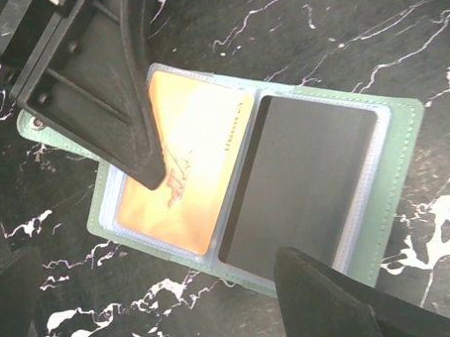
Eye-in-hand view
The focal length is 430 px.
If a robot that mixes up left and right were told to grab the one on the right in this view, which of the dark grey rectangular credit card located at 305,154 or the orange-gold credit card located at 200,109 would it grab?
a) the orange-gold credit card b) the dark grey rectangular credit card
a)
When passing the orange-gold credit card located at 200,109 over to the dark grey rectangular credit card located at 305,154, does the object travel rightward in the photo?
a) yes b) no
a)
